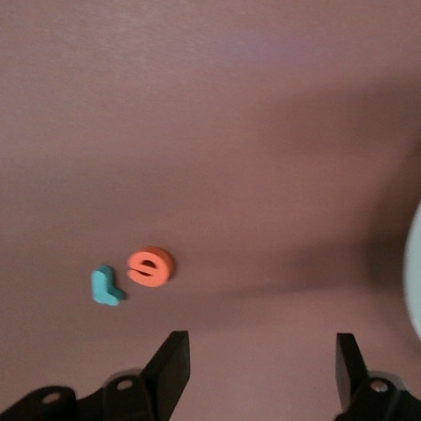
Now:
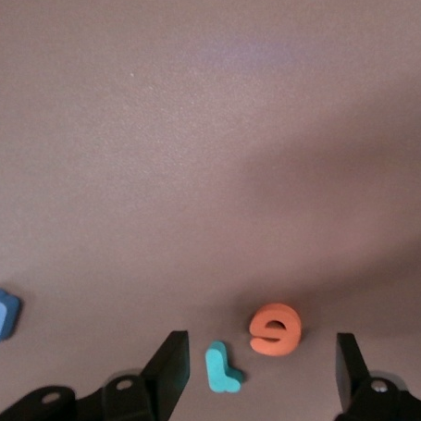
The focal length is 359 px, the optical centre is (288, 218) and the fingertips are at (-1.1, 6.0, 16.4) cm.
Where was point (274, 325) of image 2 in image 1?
[147, 264]
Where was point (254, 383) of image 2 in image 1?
[132, 302]
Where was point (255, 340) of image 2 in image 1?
[132, 271]
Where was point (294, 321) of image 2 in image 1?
[163, 263]
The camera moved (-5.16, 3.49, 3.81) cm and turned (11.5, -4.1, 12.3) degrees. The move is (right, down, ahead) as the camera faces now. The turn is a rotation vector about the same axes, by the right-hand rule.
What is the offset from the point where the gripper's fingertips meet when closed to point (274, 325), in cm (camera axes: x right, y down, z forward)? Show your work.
Match in image 1: (147, 264)
Lens distortion: small
With the camera's turn undone = (147, 264) rotated by (-11.5, 4.1, -12.3) degrees = (190, 365)
Parallax in x = 190 - 274 = -84 px
Pixels from centre = 190 - 288 = -98 px
Depth = (focal length × move right - pixels from centre × move ahead) / parallax = (359 × (-5.16) - (-98) × 3.81) / (-84) = (-1852.44 - (-373.38)) / (-84) = -1479.06 / (-84) = 17.6 cm
Right of the camera = (x - centre x) × depth / focal length = (274 - 288) × 17.6 / 359 = -0.7 cm
Down from the camera = (y - centre y) × depth / focal length = (325 - 218) × 17.6 / 359 = 5.2 cm
Offset = (right, down, depth) - fingertips = (-0.7, 5.2, 17.6) - (-1.1, 6.0, 16.4) = (0.4, -0.8, 1.2) cm
Between the fingers? maybe
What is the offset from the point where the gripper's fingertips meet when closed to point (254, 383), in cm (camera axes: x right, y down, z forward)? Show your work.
Match in image 1: (132, 302)
Lens distortion: small
With the camera's turn undone = (132, 302) rotated by (-11.5, 4.1, -12.3) degrees = (181, 410)
Parallax in x = 181 - 254 = -73 px
Pixels from centre = 181 - 288 = -107 px
Depth = (focal length × move right - pixels from centre × move ahead) / parallax = (359 × (-5.16) - (-107) × 3.81) / (-73) = (-1852.44 - (-407.67)) / (-73) = -1444.77 / (-73) = 19.8 cm
Right of the camera = (x - centre x) × depth / focal length = (254 - 288) × 19.8 / 359 = -1.9 cm
Down from the camera = (y - centre y) × depth / focal length = (383 - 218) × 19.8 / 359 = 9.1 cm
Offset = (right, down, depth) - fingertips = (-1.9, 9.1, 19.8) - (-1.1, 6.0, 16.4) = (-0.8, 3.1, 3.4) cm
Between the fingers? no
